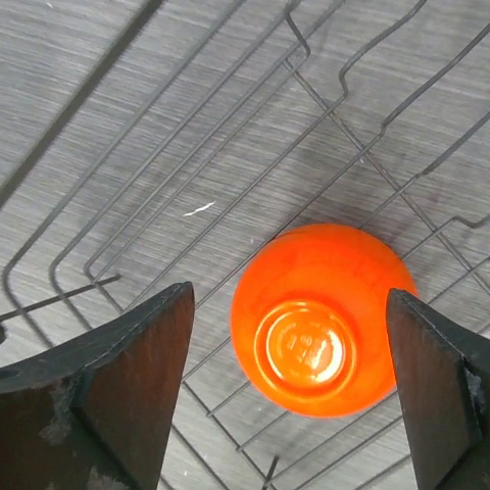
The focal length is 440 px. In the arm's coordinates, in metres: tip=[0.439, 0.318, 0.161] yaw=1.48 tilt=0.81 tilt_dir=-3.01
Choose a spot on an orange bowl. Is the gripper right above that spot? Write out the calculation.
Orange bowl: pixel (321, 276)
Where the gripper would land: (321, 267)
Error right in the image ≈ -0.001 m
Error up in the image ≈ -0.004 m
Image right, in the arm's axes = (cos(yaw), sin(yaw)) = (cos(1.48), sin(1.48)) = (0.091, 0.996)
Image up, in the arm's axes = (-sin(yaw), cos(yaw)) = (-0.996, 0.091)
Move = error right × image right + error up × image up = -0.001 × (0.091, 0.996) + (-0.004) × (-0.996, 0.091) = (0.004, -0.001) m
Target = tip + move = (0.439, 0.318) + (0.004, -0.001) = (0.443, 0.317) m
Distance to move = √(0.004² + (-0.001)²) = 0.004 m
Lined up (within 0.02 m)? 0.004 < 0.02, so yes
